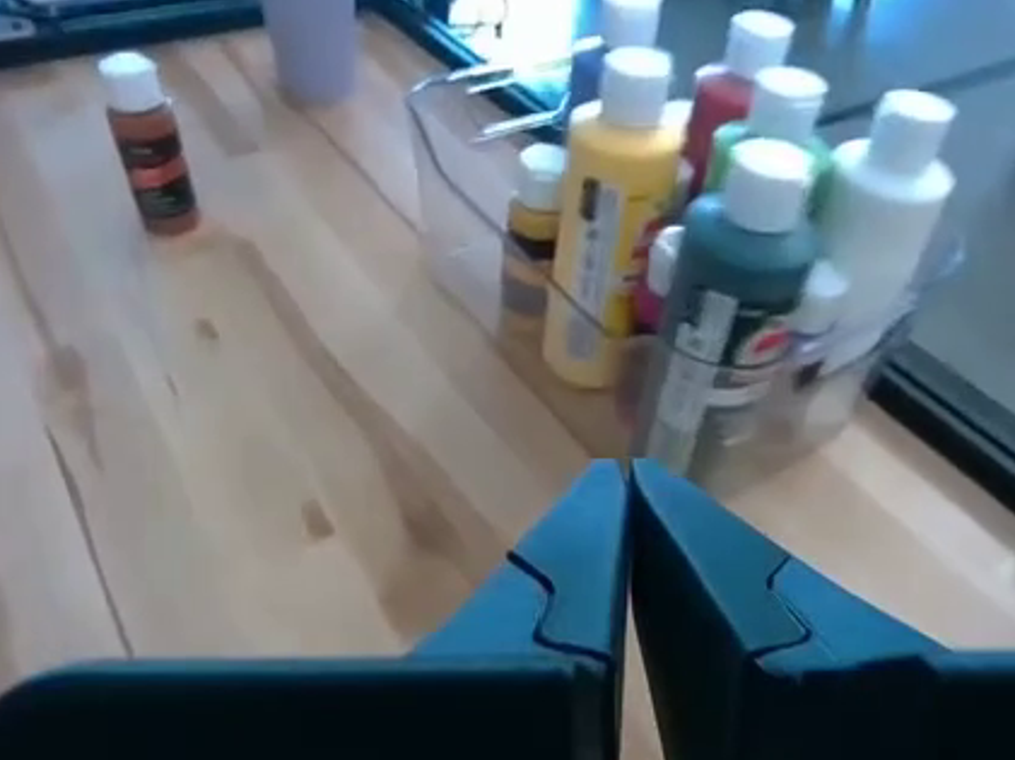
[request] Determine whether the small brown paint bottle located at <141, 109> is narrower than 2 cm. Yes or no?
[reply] No.
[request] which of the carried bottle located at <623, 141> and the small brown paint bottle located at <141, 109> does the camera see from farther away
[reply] small brown paint bottle
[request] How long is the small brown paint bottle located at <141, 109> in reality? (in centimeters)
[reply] 10.2
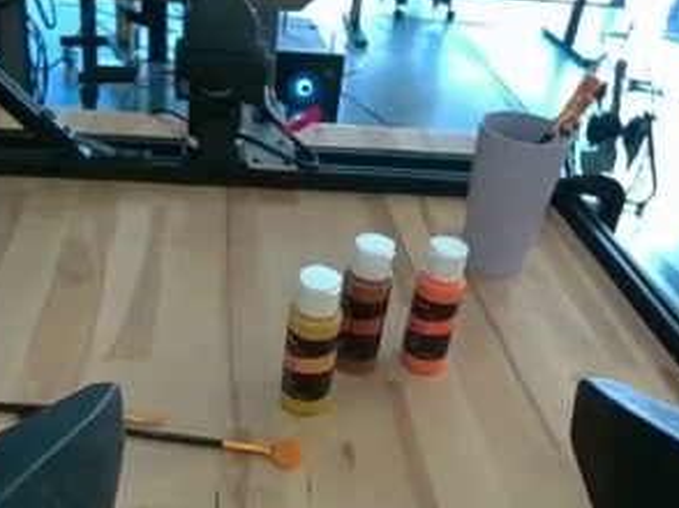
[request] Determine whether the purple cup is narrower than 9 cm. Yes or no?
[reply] Yes.
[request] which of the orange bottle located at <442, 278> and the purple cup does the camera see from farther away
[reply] purple cup
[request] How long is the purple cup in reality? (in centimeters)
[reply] 14.5
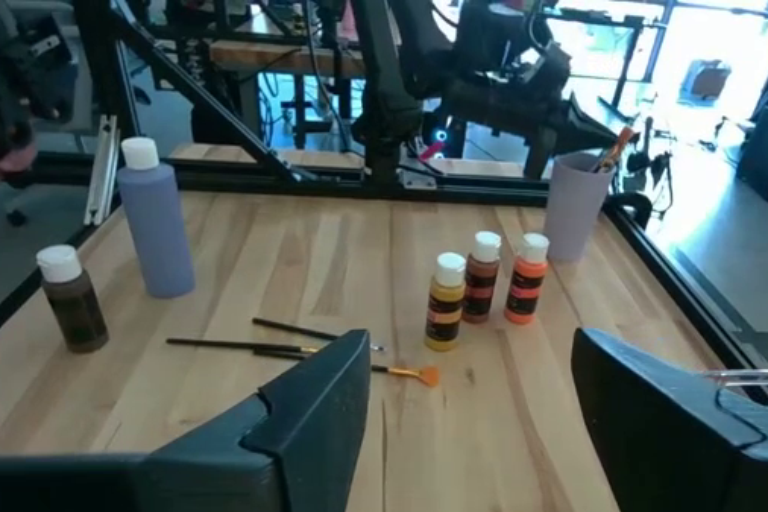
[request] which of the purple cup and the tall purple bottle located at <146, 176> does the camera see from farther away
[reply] purple cup
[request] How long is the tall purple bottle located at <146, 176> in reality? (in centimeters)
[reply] 16.6
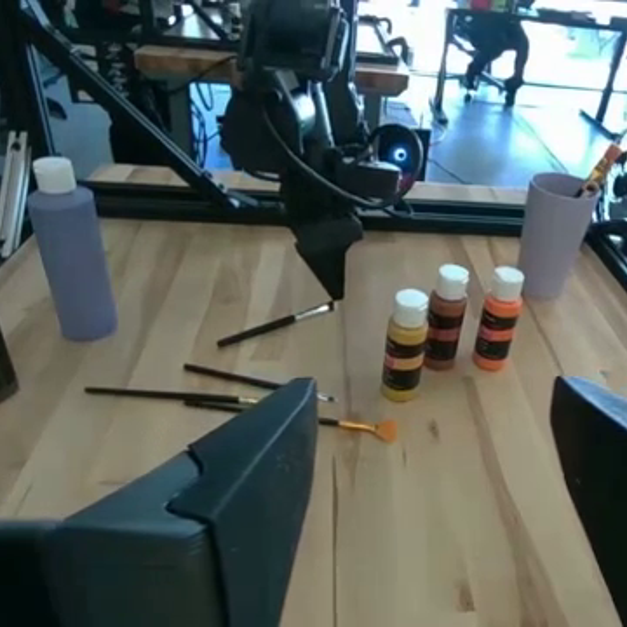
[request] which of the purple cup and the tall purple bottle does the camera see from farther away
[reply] purple cup
